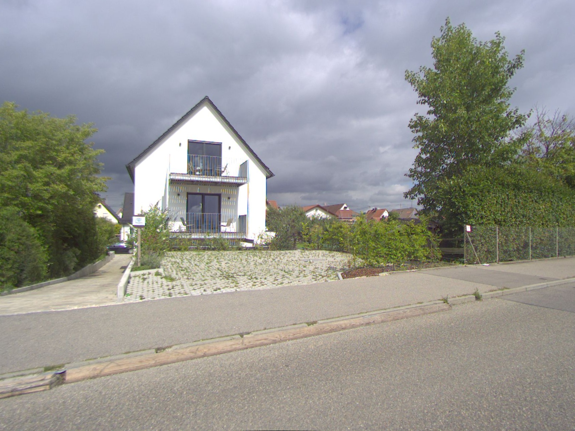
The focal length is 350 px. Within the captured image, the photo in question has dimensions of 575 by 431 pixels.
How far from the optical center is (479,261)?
11.8 m

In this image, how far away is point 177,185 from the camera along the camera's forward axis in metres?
19.9

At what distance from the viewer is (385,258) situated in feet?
33.8

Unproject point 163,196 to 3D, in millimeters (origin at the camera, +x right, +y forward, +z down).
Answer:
(-6201, 17604, -921)

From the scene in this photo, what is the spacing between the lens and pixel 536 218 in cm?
1466

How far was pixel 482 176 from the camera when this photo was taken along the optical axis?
12.8 meters

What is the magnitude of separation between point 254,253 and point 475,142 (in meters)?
9.73

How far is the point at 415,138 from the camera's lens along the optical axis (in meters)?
15.4

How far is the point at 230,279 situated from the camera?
797 centimetres

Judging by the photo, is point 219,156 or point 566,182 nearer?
point 566,182

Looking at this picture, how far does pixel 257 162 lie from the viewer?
21558 mm

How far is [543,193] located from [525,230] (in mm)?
2040

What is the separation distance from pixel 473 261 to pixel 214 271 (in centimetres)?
844

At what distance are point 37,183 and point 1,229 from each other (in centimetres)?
235

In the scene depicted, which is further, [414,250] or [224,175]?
[224,175]

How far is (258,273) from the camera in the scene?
8.79 m

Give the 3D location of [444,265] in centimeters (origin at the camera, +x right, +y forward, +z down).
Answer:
(462, 1051, 143)

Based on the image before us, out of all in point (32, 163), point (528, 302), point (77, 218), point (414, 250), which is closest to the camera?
point (528, 302)

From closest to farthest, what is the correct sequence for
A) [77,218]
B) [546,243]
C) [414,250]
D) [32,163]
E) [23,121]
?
[414,250], [23,121], [32,163], [546,243], [77,218]

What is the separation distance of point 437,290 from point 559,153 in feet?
48.7

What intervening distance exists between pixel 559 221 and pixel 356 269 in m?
12.2

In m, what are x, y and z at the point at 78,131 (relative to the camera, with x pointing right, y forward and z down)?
(-8.96, 14.98, -3.43)
